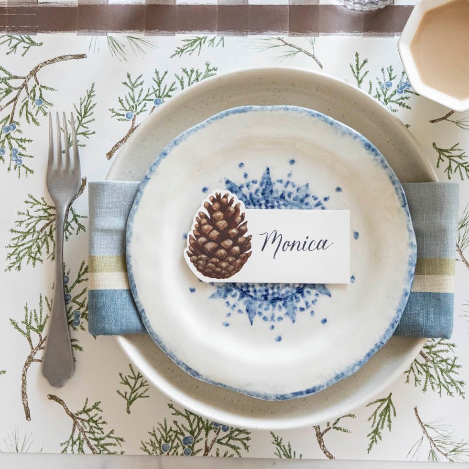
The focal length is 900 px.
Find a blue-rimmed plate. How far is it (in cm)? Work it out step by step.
Position in the image: (262, 313)
Endpoints: (269, 399), (275, 106)
Size in pixels = √((275 - 269)² + (399 - 106)²) = 293 px
Real size ≈ 20.5 cm
Distance from the camera = focal length × real size / size in pixels = 900 × 20.5 / 293 = 63.0 cm
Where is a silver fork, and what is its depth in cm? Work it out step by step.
Position in the image: (61, 201)
Endpoints: (57, 386), (63, 113)
Size in pixels = √((63 - 57)² + (386 - 113)²) = 273 px
Real size ≈ 20.1 cm
Distance from the camera = focal length × real size / size in pixels = 900 × 20.1 / 273 = 66.3 cm
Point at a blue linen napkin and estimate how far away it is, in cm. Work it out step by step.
Position in the image: (417, 308)
Endpoints: (91, 262), (453, 259)
Size in pixels = √((453 - 91)² + (262 - 259)²) = 362 px
Real size ≈ 25.2 cm
Distance from the camera = focal length × real size / size in pixels = 900 × 25.2 / 362 = 62.7 cm
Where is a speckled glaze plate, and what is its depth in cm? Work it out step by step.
Position in the image: (296, 95)
Endpoints: (268, 427), (276, 67)
Size in pixels = √((276 - 268)² + (427 - 67)²) = 360 px
Real size ≈ 25.5 cm
Distance from the camera = focal length × real size / size in pixels = 900 × 25.5 / 360 = 63.8 cm
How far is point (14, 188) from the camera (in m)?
0.68
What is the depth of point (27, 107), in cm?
67.9
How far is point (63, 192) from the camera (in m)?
0.67
